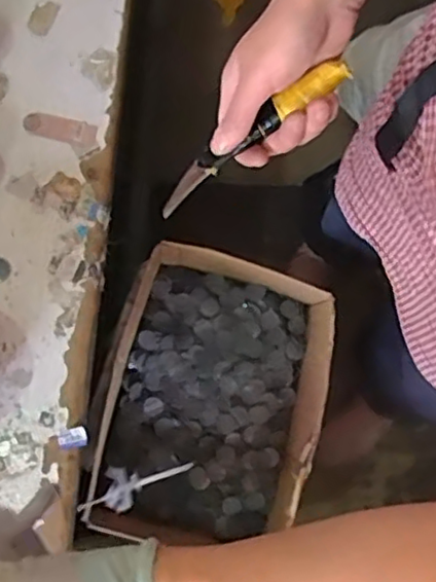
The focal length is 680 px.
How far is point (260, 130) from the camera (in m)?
0.488
